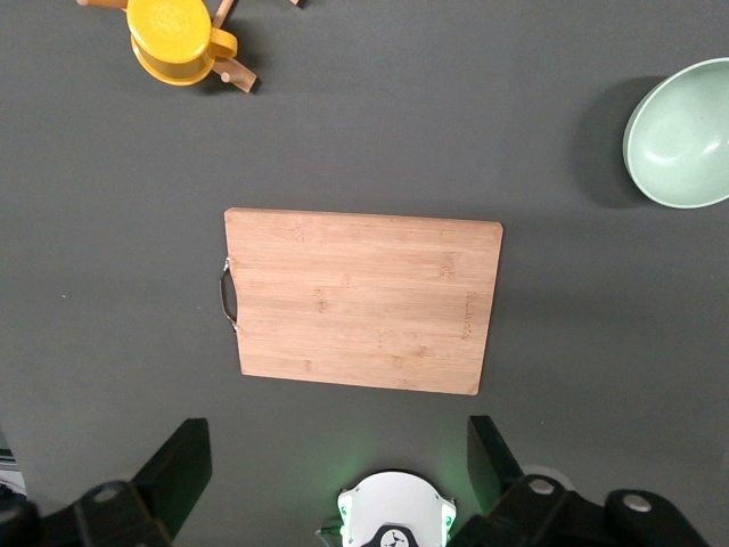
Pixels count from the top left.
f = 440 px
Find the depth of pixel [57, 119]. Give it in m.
0.522 meters.
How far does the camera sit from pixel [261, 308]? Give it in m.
0.582 meters.
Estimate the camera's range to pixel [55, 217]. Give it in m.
0.572 meters.
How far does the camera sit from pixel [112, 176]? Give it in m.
0.543 meters.
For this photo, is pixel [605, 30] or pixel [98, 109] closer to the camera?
Pixel [605, 30].
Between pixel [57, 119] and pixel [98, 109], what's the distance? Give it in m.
0.056 meters.
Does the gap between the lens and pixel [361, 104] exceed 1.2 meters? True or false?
False.
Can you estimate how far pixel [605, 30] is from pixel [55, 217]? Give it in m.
0.679 meters.
